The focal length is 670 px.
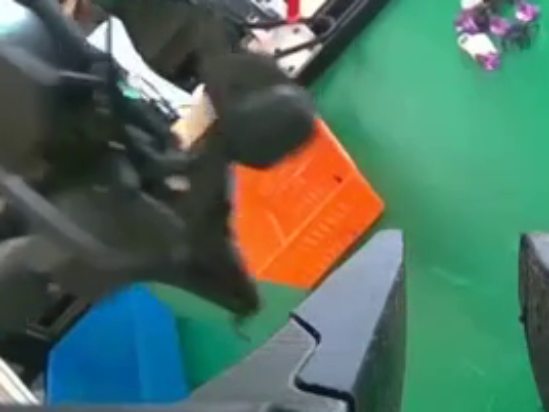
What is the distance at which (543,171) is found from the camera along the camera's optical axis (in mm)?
413

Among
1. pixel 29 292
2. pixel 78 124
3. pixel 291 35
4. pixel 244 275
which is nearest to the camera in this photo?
pixel 78 124

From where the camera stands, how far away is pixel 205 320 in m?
0.62

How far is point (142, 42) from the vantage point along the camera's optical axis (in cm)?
62.2

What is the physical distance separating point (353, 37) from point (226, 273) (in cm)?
38.3

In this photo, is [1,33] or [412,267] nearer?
[1,33]

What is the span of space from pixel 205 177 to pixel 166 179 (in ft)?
0.07

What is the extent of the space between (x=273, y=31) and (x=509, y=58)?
0.31 m

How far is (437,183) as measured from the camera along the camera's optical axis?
48.3cm

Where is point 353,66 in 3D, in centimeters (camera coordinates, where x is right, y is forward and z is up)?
(7.8, 64.6, 13.6)

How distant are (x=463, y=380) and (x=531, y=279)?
320 millimetres

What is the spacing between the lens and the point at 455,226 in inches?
17.69

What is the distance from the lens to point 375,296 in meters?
0.08

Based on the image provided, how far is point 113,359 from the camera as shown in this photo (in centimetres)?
65.9

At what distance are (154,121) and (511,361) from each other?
0.23m

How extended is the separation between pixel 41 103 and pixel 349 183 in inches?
10.55

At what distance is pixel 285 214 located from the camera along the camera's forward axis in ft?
1.86

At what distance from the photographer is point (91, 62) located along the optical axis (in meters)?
0.32

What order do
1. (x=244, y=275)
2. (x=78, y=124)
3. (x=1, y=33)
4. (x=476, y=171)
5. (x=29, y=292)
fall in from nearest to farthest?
(x=1, y=33)
(x=78, y=124)
(x=29, y=292)
(x=244, y=275)
(x=476, y=171)

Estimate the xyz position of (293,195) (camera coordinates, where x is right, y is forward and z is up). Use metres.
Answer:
(0.018, 0.569, 0.009)

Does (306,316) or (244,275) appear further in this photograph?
(244,275)

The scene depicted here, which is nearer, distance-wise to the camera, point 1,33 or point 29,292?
point 1,33

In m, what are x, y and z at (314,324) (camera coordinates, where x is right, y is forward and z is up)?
(0.005, 0.075, -0.013)
